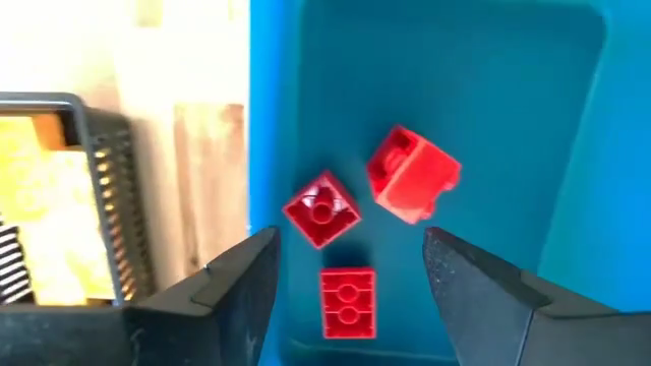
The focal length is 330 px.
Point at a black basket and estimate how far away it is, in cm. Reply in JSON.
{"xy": [96, 128], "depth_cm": 15.8}
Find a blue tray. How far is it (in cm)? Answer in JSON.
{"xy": [512, 77], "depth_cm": 18.4}
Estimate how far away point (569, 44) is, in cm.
17.7
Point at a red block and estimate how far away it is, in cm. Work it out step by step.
Position in the image: (412, 171)
Opposite edges: (388, 210), (432, 144)
Apparent size = √((432 - 388)² + (210 - 144)²) = 79 px
True size ≈ 3.2 cm
Depth = focal length × true size / apparent size = 330 × 3.2 / 79 = 13.4 cm
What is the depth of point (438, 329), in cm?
23.3
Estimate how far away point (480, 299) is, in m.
0.075
